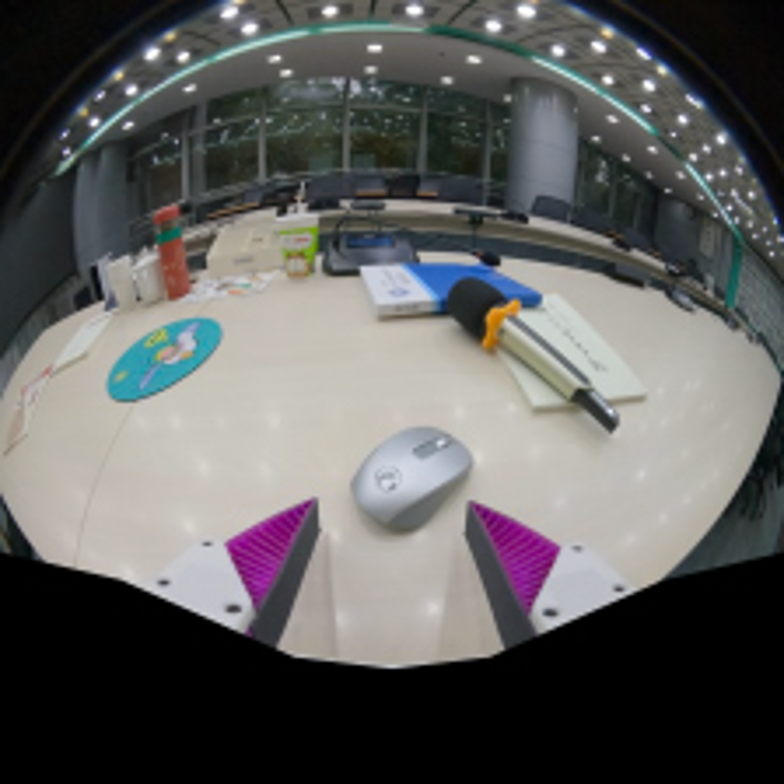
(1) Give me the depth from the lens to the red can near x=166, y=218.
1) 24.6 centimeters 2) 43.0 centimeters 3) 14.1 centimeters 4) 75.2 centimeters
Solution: 2
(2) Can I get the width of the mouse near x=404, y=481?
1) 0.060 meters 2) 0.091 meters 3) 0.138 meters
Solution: 1
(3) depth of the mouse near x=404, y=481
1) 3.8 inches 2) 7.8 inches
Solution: 2
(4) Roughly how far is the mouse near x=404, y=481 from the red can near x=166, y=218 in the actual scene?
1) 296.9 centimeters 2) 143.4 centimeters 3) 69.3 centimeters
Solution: 3
